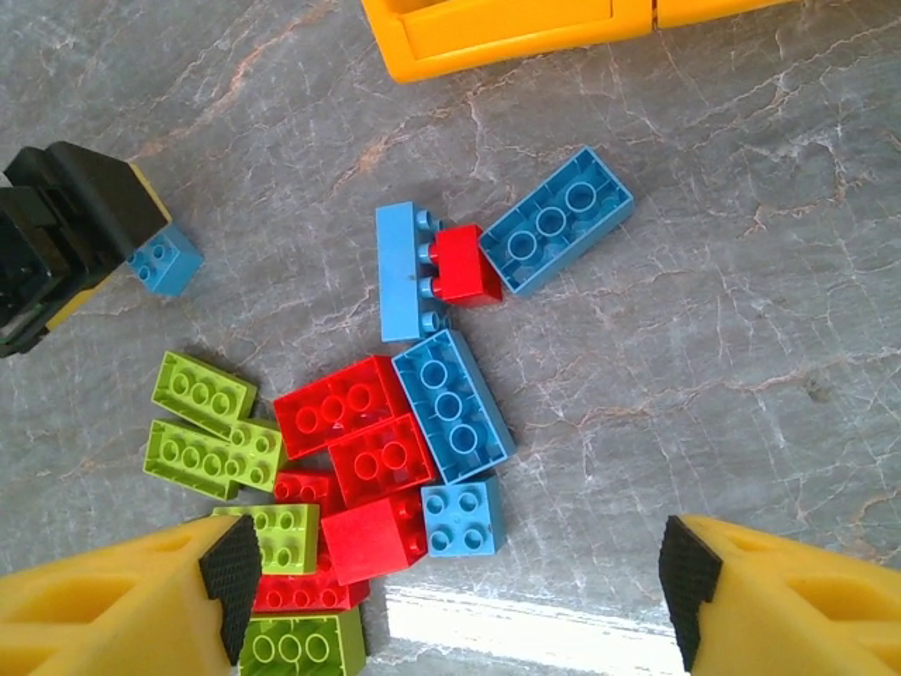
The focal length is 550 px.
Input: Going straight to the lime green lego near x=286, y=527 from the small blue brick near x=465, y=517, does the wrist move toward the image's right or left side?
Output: Left
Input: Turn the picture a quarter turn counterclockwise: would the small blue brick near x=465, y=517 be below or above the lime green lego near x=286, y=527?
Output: Above
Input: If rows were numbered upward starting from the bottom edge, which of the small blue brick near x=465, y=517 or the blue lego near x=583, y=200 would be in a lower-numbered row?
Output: The small blue brick
